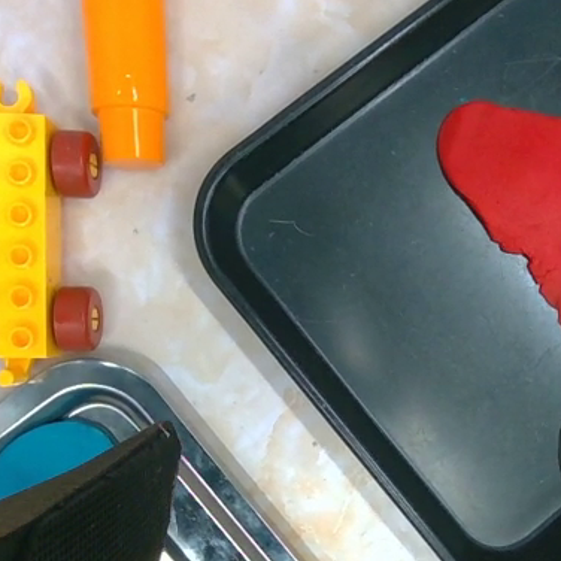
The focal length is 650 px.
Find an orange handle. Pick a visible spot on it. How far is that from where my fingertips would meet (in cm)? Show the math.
Where the fingertips would meet: at (379, 433), depth ~ 14.9 cm
Orange handle: at (124, 29), depth ~ 25.2 cm
Ahead = object depth - fingertip depth = 25.2 - 14.9 = 10.3 cm
Right of the fingertips ~ -10.0 cm
Down from the fingertips ~ -14.5 cm
Total distance = sqrt(ahead**2 + right**2 + down**2) = sqrt(10.3**2 + (-10.0)**2 + (-14.5)**2) = 20.4 cm
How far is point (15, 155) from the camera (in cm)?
24.9
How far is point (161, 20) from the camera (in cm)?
26.3
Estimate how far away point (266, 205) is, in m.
0.29
